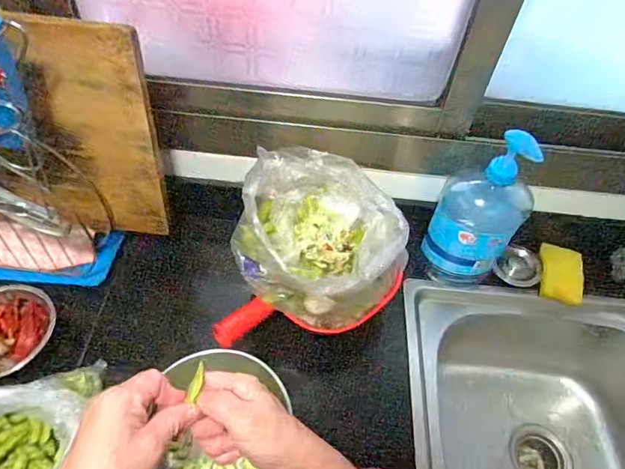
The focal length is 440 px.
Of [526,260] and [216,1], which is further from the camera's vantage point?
[526,260]

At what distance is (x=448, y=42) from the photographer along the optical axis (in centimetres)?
52.6

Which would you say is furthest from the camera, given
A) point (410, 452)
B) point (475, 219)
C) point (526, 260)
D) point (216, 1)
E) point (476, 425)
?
point (476, 425)

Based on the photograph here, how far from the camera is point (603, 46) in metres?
0.838

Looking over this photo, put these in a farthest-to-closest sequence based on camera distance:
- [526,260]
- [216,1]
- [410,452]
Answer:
[526,260] → [410,452] → [216,1]

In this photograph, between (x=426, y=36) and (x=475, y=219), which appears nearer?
(x=426, y=36)

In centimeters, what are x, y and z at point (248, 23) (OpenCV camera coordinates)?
(-7.6, -25.0, 52.2)

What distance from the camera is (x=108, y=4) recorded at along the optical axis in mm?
514

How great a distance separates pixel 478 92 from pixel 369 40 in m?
0.155

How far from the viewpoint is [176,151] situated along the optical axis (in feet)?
2.143

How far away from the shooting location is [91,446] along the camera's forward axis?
1.023ft

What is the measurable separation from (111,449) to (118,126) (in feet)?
1.258

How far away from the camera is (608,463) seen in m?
0.735

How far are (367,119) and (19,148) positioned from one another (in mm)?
428

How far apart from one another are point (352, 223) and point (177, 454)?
0.358m

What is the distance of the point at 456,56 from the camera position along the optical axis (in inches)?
20.99

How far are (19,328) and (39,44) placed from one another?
0.364 meters

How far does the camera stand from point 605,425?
76.4cm

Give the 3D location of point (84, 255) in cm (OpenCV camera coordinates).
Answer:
(-34.9, 3.1, 67.7)

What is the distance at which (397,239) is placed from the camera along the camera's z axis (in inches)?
19.89

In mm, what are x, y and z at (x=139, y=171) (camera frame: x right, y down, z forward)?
(-231, -85, 592)

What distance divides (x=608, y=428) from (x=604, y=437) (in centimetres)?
1.9

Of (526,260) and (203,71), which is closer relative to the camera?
(203,71)
